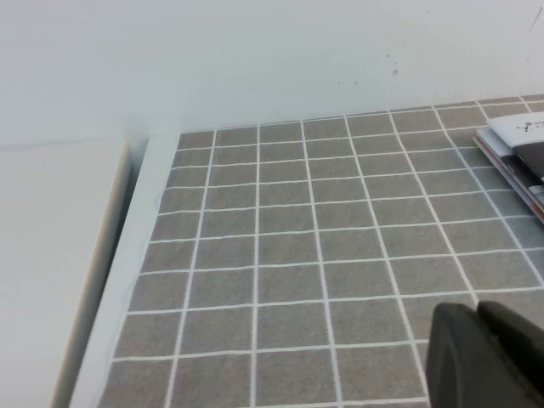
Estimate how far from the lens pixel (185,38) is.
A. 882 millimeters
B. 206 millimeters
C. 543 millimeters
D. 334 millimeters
C
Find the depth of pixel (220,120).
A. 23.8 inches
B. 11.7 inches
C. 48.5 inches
A
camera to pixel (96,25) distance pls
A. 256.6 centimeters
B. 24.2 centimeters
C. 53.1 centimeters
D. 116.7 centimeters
C
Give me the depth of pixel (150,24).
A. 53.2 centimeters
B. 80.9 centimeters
A
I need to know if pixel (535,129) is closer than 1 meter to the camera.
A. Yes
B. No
A
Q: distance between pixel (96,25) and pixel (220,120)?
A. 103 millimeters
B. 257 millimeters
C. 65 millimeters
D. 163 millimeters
D
